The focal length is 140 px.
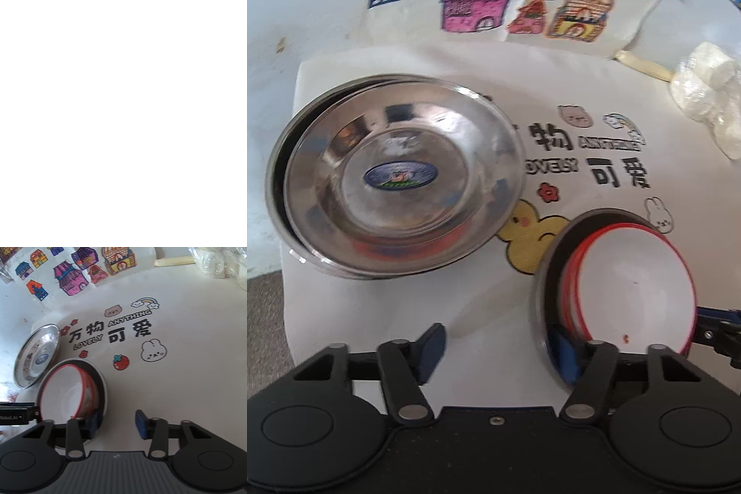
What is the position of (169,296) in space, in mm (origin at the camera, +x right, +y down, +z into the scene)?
(97, -156, 256)

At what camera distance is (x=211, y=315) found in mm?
209

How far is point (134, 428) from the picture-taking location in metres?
0.18

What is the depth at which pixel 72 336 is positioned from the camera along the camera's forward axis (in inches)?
11.56

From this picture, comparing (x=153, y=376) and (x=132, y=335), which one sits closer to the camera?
(x=153, y=376)

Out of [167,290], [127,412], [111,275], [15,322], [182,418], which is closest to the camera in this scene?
[182,418]

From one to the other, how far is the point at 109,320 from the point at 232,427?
0.29m

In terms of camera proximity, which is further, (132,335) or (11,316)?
(11,316)

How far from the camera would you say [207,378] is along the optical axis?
6.85 inches

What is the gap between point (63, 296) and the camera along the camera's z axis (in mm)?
357

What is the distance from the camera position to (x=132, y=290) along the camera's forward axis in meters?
0.30

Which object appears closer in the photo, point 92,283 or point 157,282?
point 157,282

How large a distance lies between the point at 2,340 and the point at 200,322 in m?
0.66

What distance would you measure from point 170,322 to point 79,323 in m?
0.20

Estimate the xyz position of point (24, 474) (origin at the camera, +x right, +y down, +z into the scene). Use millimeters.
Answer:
(-37, 39, 32)

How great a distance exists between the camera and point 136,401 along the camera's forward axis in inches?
7.64

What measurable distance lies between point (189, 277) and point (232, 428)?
0.33 meters

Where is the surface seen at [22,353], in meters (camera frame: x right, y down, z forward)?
(-0.265, -0.051, 0.301)

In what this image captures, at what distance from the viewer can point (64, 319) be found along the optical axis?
1.101 feet

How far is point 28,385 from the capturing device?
23.2cm

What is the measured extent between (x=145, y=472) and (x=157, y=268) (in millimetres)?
424

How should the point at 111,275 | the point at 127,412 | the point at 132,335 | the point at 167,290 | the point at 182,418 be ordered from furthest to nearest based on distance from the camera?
the point at 111,275, the point at 167,290, the point at 132,335, the point at 127,412, the point at 182,418

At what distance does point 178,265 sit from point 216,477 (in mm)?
434
